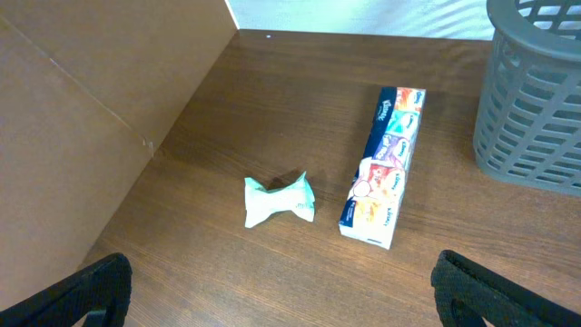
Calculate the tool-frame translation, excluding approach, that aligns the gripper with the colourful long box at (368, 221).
10.5 centimeters right; 17.6 centimeters down.

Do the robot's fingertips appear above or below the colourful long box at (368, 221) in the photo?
Below.

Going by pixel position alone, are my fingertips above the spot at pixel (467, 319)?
Yes.

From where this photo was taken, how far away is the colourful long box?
40.6 centimeters.

